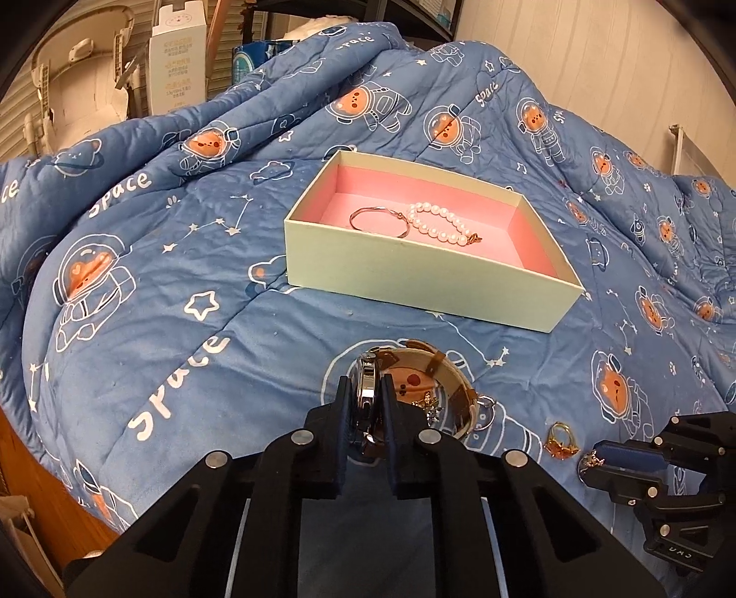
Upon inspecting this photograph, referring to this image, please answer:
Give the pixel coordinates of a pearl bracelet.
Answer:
[439, 223]

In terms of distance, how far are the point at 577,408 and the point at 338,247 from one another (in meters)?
0.190

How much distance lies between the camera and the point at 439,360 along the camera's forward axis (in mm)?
136

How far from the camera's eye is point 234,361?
0.132 meters

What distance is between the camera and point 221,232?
0.198m

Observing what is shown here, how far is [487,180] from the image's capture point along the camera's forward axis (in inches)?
14.87

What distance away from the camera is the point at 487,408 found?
139 mm

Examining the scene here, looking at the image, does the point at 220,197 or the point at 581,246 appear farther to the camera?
the point at 581,246

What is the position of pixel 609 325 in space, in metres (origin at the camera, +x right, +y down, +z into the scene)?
(0.257, 0.016, 0.217)

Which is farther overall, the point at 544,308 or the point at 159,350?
the point at 544,308

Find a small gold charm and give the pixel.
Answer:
(428, 405)

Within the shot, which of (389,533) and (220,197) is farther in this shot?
(220,197)

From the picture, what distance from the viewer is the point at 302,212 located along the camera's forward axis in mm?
172

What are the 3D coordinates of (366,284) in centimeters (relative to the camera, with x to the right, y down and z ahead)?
(-0.1, -1.5, 17.2)

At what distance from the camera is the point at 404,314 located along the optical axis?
176 millimetres

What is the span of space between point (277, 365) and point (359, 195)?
0.682 ft

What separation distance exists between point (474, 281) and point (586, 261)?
25.5 centimetres

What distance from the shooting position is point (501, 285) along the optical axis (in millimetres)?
159

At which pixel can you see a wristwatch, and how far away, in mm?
(365, 395), 104 mm

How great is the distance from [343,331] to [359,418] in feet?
0.206

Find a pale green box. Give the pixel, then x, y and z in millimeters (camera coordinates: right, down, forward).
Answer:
[414,271], at (27, -22, 160)

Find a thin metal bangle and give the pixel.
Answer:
(380, 220)
